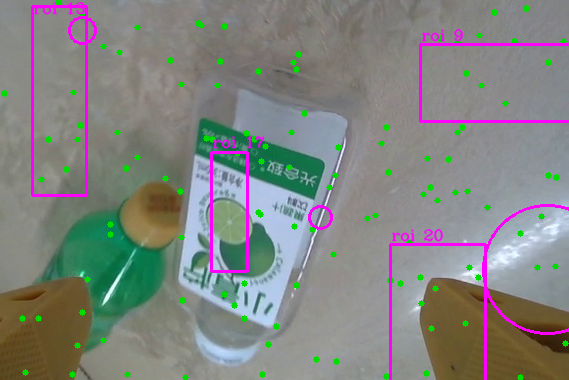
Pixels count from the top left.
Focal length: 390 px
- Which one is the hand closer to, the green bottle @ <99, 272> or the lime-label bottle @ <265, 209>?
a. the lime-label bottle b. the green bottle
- a. the lime-label bottle
